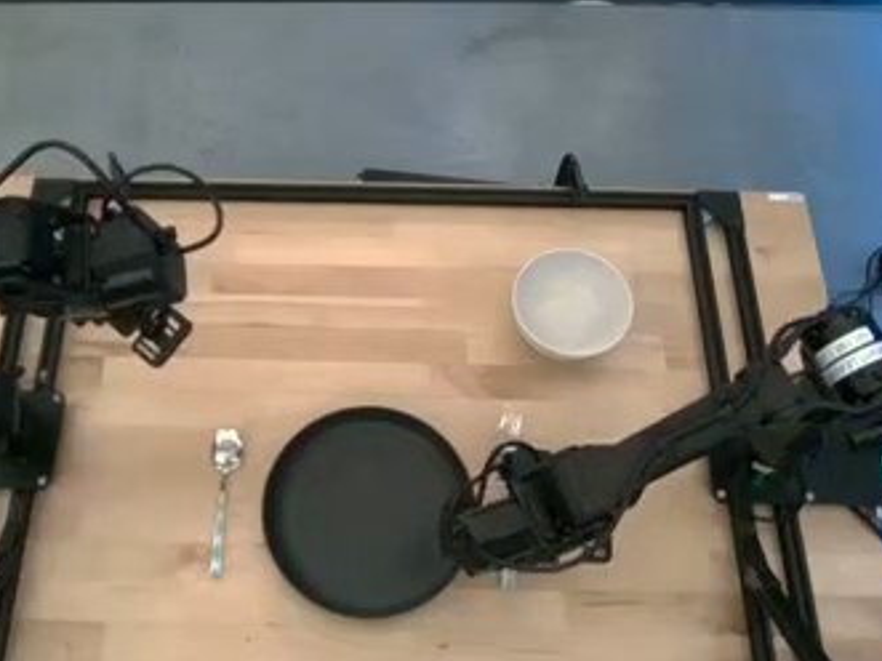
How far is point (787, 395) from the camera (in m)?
0.66
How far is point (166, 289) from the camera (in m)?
0.70
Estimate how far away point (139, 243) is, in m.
0.68
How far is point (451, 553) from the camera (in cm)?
89.7
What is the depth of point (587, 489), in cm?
74.2
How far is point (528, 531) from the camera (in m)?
0.79
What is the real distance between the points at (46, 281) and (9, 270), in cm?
2.8
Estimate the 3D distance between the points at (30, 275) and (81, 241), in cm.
5.8
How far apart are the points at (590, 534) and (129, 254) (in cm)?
46.2
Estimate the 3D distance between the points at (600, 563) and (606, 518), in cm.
19.1
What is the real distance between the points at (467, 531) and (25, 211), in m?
0.47
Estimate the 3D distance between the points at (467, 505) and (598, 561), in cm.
15.2
